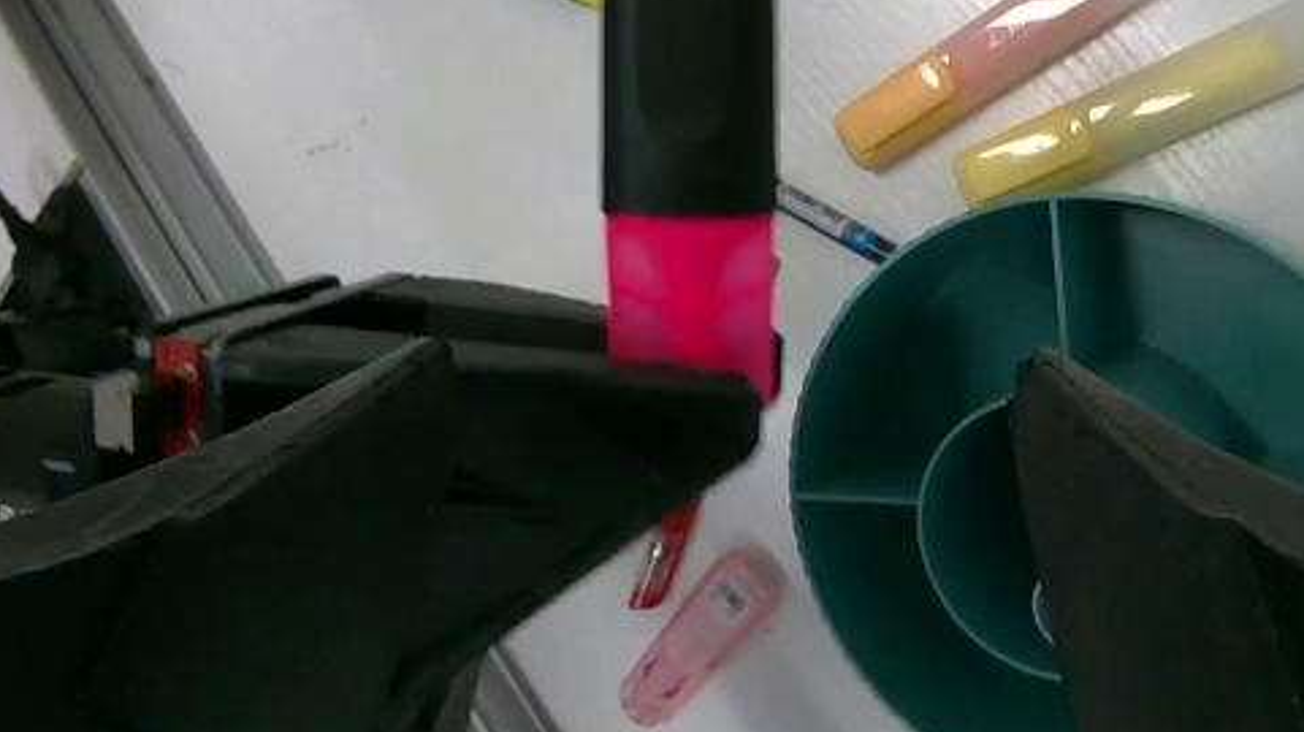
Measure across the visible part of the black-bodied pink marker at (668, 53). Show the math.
Physical size ≈ 2.5 cm
Edges: (605, 54), (773, 53)
Size in the image = √((773 - 605)² + (54 - 53)²) = 168 px
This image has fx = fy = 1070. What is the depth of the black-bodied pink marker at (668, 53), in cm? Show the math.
Distance from the camera = focal length × physical size / size in the image = 1070 × 2.5 / 168 = 15.9 cm
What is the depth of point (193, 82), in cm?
53.3
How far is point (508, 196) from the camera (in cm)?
44.1
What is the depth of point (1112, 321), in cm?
29.8
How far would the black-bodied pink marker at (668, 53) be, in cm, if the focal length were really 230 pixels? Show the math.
Distance from the camera = focal length × physical size / size in the image = 230 × 2.5 / 168 = 3.4 cm
